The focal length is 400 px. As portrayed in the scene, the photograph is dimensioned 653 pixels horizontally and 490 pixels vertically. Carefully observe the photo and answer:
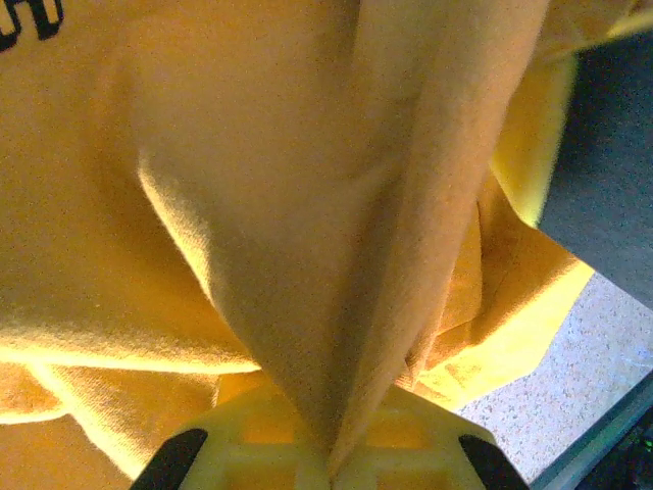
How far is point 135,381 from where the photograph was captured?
0.105 meters

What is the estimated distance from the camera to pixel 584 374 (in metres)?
0.328

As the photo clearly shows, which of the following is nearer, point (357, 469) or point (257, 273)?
point (357, 469)

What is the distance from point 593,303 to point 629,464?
165 millimetres

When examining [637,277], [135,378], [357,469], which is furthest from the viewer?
[135,378]

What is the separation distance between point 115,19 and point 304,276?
0.249 feet

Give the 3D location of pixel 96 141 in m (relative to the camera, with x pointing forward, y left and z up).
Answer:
(0.093, 0.054, 0.024)

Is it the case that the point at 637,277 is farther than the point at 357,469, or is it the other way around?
the point at 637,277

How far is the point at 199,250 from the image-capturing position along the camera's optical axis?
8.6cm

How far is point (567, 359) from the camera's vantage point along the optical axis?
0.312 metres

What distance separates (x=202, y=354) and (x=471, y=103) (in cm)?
7.6

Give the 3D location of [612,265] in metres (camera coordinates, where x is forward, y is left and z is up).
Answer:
(0.078, -0.057, -0.004)

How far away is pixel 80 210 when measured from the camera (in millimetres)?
91

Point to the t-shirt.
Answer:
(337,235)

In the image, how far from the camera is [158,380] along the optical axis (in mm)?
107

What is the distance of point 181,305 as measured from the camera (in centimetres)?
9.2

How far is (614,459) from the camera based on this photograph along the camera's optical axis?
14.23 inches
